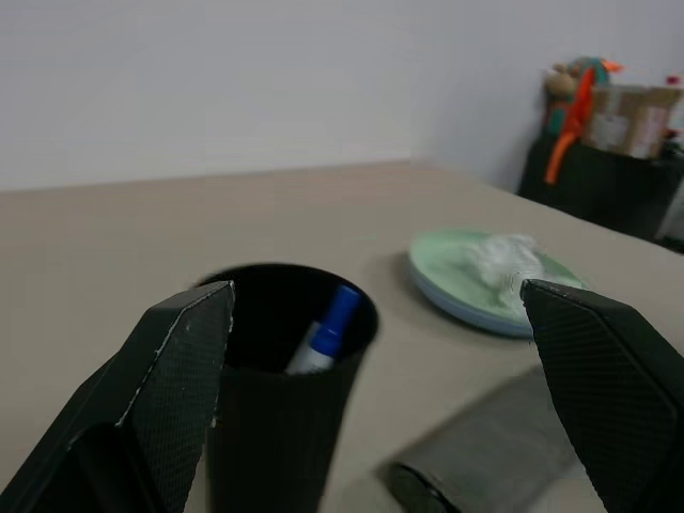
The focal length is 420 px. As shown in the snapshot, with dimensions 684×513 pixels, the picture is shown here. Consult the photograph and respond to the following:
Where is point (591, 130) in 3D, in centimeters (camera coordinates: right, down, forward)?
(72.6, -37.9, 120.7)

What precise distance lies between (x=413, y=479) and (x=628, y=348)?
0.17m

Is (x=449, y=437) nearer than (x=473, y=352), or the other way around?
(x=449, y=437)

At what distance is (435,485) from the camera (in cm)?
20.2

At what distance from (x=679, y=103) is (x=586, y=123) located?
0.781ft

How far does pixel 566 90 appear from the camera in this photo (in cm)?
120.7

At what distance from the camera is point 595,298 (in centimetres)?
8.3

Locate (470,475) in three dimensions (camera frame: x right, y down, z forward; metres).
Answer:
(0.064, 0.106, 0.206)

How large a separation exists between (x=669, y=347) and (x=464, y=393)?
0.24 metres

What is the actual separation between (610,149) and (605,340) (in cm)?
132.9

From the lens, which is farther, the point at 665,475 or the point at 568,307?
the point at 568,307

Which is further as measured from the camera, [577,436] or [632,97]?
[632,97]

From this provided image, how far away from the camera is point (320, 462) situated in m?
0.18

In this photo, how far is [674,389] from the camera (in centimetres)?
6.0

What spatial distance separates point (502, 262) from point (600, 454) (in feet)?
1.23

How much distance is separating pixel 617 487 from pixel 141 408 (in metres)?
0.08

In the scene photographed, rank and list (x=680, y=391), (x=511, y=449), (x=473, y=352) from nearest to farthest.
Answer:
(x=680, y=391) → (x=511, y=449) → (x=473, y=352)

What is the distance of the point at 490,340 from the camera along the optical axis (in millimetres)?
360

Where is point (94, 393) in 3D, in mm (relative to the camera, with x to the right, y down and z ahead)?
(-36, 19, 61)

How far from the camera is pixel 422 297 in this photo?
0.41m

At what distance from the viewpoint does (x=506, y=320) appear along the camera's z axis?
365 millimetres

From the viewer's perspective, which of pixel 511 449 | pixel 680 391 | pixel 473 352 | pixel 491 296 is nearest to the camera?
pixel 680 391

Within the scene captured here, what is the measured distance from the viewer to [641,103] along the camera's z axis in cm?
102.9
